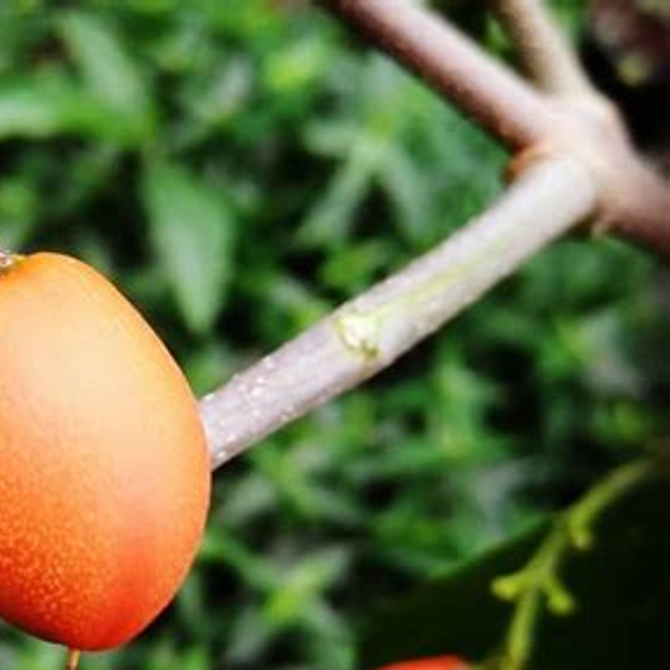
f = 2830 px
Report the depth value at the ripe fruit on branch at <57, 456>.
It's roughly 16.6 cm from the lens.
